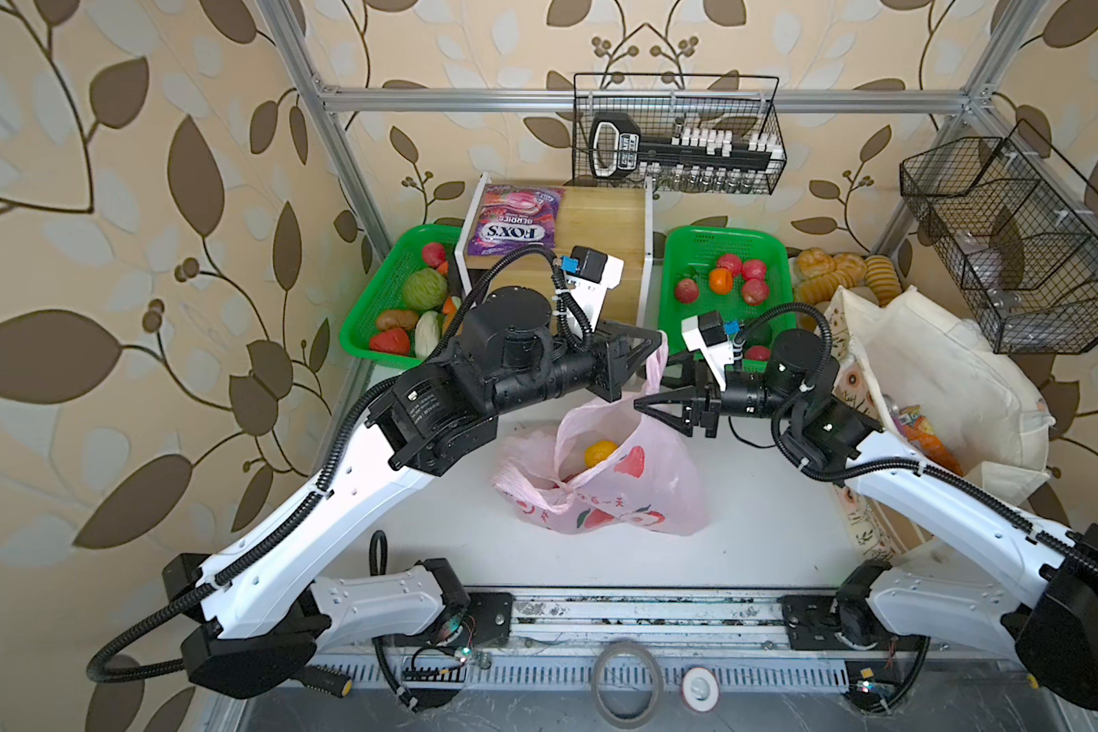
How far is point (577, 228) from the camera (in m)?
0.819
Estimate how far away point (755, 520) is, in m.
0.850
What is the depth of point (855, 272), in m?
1.151
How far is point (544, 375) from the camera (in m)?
0.469
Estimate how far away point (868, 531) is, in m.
0.824
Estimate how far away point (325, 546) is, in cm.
39.7
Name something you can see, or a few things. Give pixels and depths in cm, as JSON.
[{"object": "white bread tray", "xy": [818, 272], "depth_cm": 115.0}]
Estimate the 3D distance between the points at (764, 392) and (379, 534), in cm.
59.5
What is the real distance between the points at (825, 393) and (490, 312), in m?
0.355
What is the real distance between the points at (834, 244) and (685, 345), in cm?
79.2
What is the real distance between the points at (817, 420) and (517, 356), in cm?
37.6
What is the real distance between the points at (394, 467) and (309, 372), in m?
0.669
